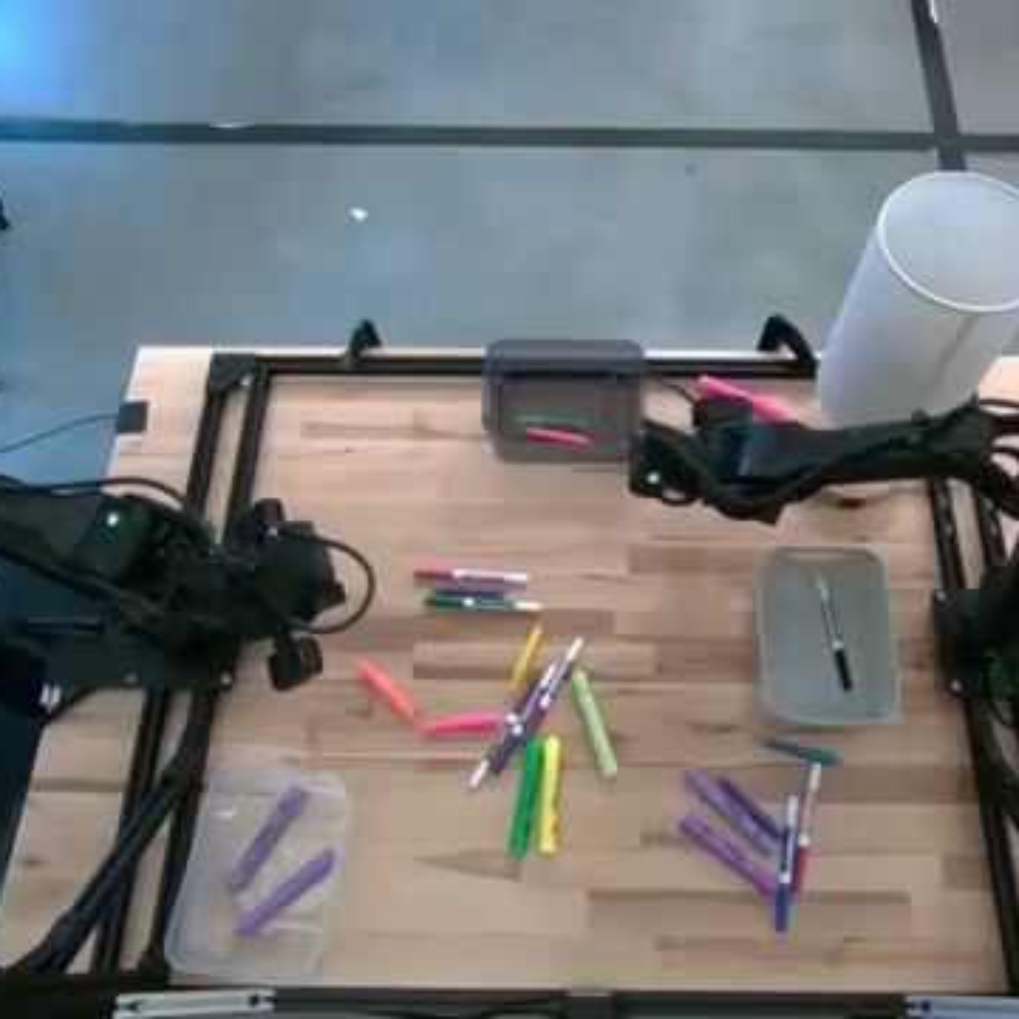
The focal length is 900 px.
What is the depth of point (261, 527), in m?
0.847
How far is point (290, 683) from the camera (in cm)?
80.1
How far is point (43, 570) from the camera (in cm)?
84.4
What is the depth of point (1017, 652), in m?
0.928
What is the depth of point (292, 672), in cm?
79.6
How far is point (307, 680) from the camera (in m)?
0.804
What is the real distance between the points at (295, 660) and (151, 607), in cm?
14.1
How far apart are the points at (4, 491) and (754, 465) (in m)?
0.622
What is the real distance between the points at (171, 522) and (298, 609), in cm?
15.2
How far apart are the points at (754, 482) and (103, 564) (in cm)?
54.3
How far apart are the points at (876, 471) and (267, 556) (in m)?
0.533
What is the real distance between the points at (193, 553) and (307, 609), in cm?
14.4
